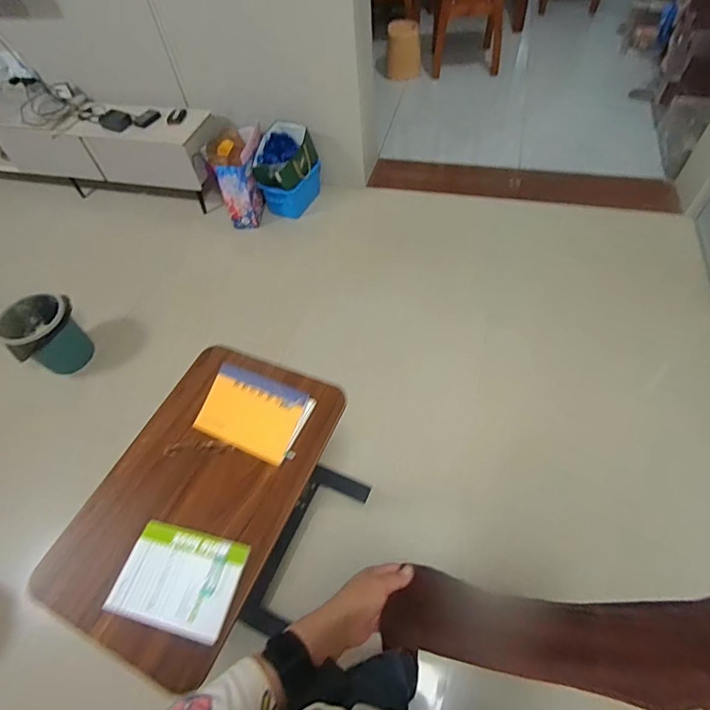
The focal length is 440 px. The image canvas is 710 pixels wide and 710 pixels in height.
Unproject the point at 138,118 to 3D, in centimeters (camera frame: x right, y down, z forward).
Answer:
(-94.5, -103.5, 190.3)

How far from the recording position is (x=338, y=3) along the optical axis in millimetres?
1684

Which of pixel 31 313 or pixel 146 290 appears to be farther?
pixel 146 290

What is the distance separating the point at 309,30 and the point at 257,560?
201.2 cm

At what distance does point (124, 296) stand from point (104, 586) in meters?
1.764

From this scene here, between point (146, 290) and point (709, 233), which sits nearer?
point (709, 233)

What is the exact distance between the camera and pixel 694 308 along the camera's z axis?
189.5 centimetres

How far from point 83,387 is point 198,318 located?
0.612 metres

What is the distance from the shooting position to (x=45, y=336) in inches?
61.59

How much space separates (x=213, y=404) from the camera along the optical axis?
86.7cm

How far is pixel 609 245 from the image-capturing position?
2.104 m

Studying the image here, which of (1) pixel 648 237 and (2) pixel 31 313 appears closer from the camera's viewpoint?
(2) pixel 31 313

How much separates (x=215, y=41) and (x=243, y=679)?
7.765ft

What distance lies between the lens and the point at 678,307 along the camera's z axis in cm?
194.5

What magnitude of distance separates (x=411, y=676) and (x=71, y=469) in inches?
65.02

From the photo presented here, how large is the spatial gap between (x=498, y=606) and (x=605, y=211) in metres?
2.128

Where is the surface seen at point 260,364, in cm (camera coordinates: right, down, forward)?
(-20.3, 2.1, 93.4)

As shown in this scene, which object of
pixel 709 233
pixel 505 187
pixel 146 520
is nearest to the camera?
pixel 146 520

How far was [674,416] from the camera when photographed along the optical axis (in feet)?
6.643

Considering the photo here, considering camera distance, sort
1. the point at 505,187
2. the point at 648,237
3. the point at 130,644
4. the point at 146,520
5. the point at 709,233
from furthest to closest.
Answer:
the point at 505,187
the point at 648,237
the point at 709,233
the point at 146,520
the point at 130,644

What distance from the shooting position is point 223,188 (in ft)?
6.294

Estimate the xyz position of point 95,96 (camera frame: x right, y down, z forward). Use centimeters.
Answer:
(-124.2, -123.6, 208.2)

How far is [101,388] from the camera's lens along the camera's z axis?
74.42 inches
